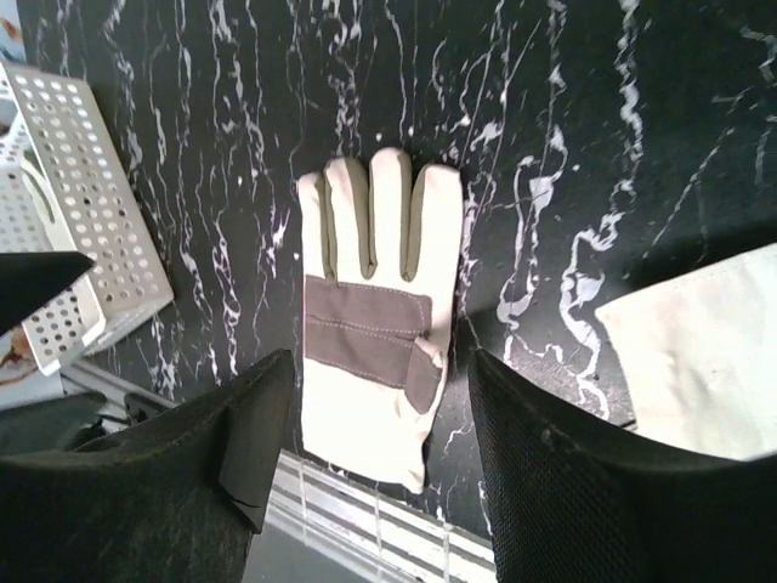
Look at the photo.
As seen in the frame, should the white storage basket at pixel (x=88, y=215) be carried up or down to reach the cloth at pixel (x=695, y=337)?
Down

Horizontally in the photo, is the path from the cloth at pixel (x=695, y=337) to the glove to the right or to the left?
Left

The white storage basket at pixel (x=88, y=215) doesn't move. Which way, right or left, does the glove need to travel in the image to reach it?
Left

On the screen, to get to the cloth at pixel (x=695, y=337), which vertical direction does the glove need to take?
Down

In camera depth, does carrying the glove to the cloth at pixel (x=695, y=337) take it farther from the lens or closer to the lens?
Closer

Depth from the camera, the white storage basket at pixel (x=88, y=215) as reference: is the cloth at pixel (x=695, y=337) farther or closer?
Closer

